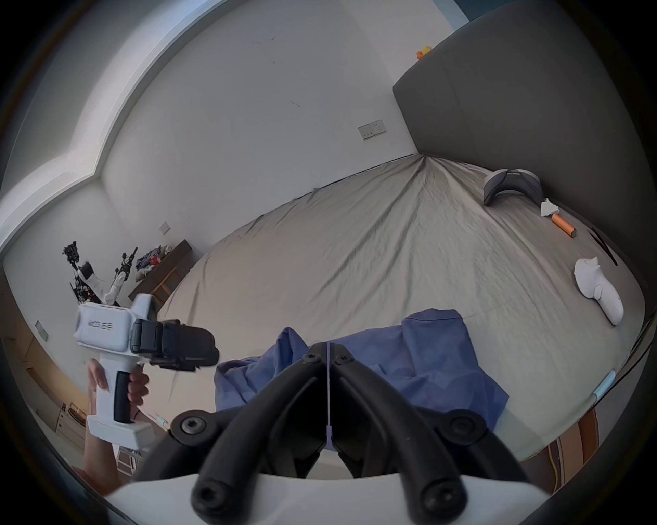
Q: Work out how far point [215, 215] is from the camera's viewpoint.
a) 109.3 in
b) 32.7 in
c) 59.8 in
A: c)
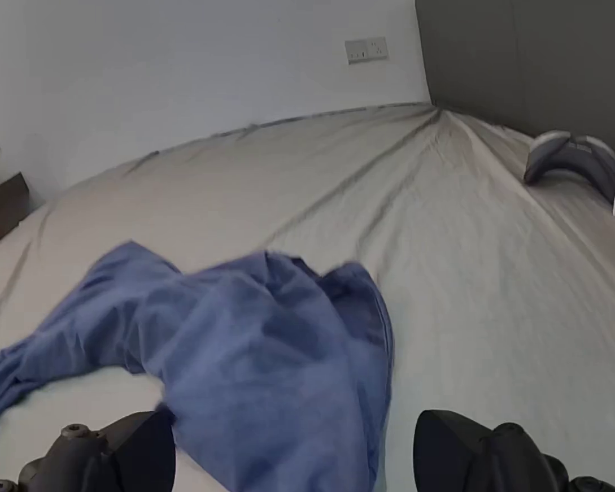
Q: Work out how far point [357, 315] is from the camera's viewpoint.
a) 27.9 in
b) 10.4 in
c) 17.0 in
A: b)
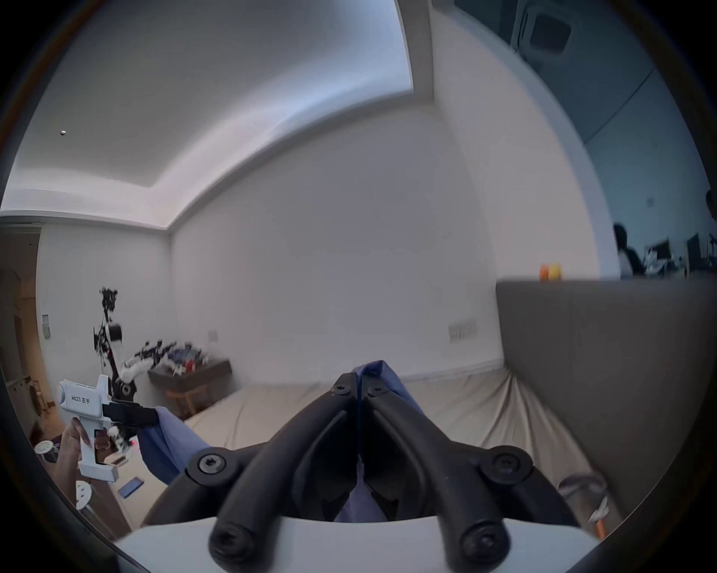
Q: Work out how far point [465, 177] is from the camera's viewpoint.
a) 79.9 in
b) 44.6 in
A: b)
